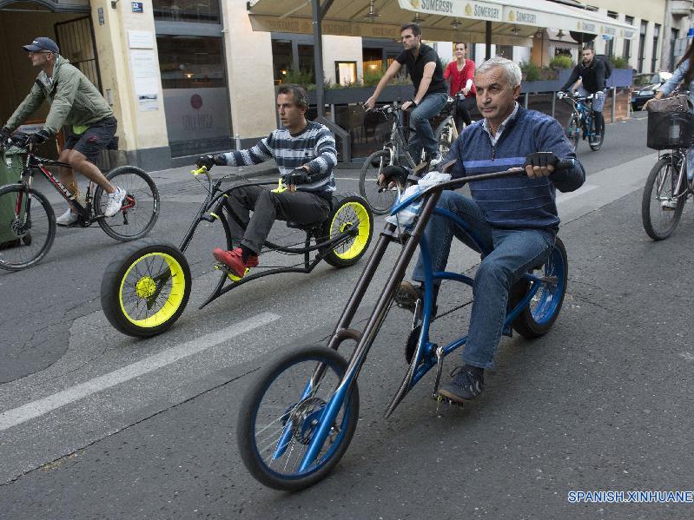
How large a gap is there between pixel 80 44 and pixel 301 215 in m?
9.26

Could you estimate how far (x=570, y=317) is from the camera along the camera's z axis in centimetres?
408

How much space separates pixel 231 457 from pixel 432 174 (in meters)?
1.48

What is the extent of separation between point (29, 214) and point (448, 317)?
3913 mm

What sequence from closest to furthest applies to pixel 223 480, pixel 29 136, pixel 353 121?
pixel 223 480 < pixel 29 136 < pixel 353 121

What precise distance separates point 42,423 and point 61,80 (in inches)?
164

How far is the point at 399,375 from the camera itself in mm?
3405

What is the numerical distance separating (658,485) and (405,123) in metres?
8.04

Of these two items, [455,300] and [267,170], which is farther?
[267,170]

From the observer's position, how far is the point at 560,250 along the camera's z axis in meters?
3.62

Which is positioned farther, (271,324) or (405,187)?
(271,324)

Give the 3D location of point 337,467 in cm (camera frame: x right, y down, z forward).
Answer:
(-4, 85, 261)

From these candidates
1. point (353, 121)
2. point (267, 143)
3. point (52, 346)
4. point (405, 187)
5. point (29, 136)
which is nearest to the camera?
point (405, 187)

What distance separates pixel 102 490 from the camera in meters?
2.54

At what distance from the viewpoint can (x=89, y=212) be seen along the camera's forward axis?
20.8 feet

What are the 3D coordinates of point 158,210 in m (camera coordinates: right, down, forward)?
(-2.01, -0.53, 6.84)

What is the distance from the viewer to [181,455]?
108 inches

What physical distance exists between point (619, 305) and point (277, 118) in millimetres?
10728

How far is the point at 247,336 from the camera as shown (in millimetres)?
3995

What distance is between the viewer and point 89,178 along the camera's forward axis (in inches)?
250

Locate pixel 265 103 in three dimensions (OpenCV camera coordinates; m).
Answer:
(-1.77, -3.40, 13.93)

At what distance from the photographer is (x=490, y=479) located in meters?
2.50
